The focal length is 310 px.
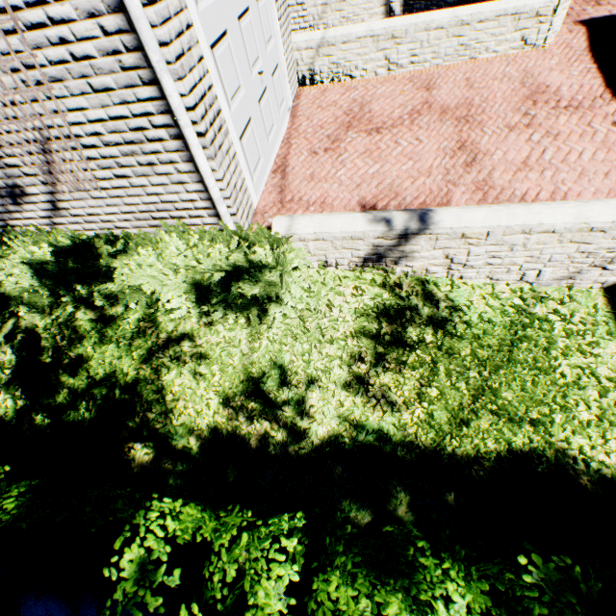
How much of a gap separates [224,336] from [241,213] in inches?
61.2

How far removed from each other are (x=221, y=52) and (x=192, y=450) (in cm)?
459

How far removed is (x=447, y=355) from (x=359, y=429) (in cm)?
134

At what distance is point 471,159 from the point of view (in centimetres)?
486

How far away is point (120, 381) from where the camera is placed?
3.85m

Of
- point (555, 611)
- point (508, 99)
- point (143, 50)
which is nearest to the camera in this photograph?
point (555, 611)

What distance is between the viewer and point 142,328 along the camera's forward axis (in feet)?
13.4

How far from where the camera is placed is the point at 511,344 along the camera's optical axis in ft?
11.7

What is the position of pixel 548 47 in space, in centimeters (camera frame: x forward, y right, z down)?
(586, 457, -496)

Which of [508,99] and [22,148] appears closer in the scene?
[22,148]

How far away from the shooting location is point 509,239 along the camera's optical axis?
3.47 metres

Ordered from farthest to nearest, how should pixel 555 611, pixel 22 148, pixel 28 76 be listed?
pixel 22 148, pixel 28 76, pixel 555 611

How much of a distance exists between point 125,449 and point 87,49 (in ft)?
13.5

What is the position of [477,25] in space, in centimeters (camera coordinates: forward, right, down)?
(574, 317, -526)

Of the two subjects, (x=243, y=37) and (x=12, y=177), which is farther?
(x=243, y=37)

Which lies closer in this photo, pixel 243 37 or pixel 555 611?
pixel 555 611

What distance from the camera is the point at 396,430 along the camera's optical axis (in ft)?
11.0

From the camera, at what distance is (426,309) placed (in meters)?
3.89

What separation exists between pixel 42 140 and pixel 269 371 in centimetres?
347

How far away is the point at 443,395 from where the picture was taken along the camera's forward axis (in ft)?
11.1

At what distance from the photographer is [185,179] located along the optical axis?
3.42 metres

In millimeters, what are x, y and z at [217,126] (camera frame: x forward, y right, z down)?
(3244, -958, -1911)

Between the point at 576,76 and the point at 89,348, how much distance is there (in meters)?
9.05
